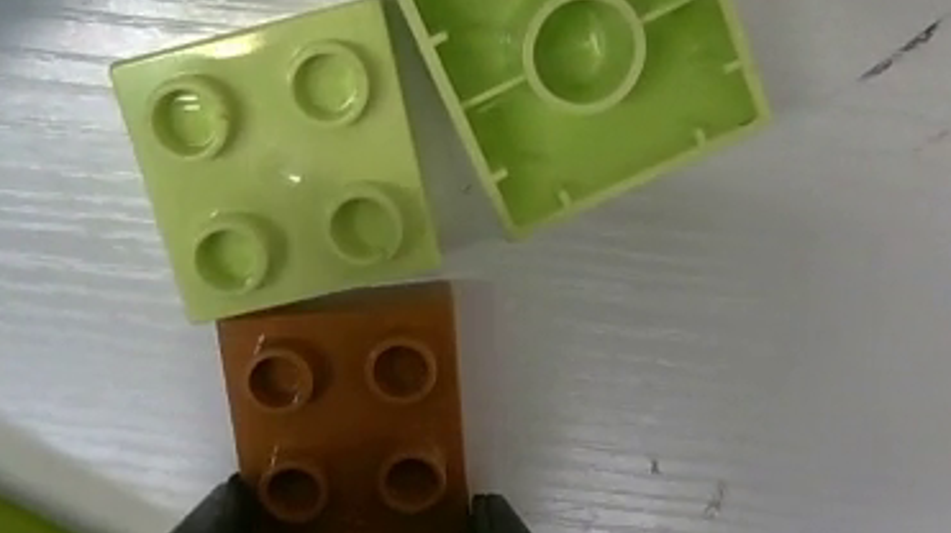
Would the yellow-green lego at <272, 137> sit on the left once the photo is rotated through 180 degrees?
a. no
b. yes
Answer: a. no
If something struck the yellow-green lego at <272, 137> on its left as seen in the photo, would the yellow-green lego at <272, 137> move toward the edge or the middle of the frame?
a. the middle
b. the edge
Answer: a. the middle
